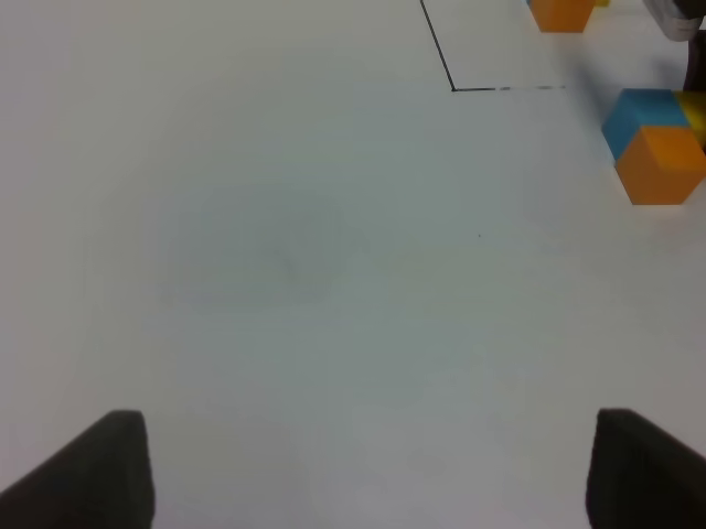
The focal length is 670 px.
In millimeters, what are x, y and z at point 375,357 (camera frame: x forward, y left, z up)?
(385, -10, -51)

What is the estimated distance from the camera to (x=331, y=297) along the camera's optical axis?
40.4 centimetres

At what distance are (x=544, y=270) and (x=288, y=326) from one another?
6.70 inches

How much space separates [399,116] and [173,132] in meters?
0.16

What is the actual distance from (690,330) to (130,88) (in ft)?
1.35

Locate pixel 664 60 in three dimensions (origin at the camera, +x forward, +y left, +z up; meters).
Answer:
(0.576, -0.260, 0.178)

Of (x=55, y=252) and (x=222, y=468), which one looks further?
(x=55, y=252)

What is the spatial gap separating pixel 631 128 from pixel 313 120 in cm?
22.4

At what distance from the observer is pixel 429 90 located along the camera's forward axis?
52.0cm

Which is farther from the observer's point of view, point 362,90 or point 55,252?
point 362,90

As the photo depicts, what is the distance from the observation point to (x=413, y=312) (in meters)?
0.41

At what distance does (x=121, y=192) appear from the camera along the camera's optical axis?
43.1cm

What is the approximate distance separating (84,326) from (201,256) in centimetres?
7.7

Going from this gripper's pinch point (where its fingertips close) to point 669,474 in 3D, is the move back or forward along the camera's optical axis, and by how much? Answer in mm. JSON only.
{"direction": "back", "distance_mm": 27}

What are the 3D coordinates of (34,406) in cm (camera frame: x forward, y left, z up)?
(34.7, 16.6, -7.1)

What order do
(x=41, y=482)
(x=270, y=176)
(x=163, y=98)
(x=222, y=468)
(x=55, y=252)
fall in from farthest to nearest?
(x=163, y=98) > (x=270, y=176) > (x=55, y=252) > (x=222, y=468) > (x=41, y=482)

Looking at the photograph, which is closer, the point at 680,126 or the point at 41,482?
the point at 41,482

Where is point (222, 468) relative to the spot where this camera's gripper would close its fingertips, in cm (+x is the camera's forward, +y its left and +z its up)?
(21.5, 7.2, -7.1)

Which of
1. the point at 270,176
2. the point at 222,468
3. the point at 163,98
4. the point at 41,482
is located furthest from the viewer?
the point at 163,98

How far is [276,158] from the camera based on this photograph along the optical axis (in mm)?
463

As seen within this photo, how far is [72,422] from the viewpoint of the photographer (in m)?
0.34

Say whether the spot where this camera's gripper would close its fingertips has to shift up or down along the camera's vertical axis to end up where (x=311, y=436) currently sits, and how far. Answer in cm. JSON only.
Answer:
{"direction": "down", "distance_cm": 5.9}

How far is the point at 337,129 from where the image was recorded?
485 millimetres

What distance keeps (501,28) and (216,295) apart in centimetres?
35.2

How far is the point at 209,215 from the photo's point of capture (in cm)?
42.9

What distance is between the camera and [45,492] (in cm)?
9.0

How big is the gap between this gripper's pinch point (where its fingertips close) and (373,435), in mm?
242
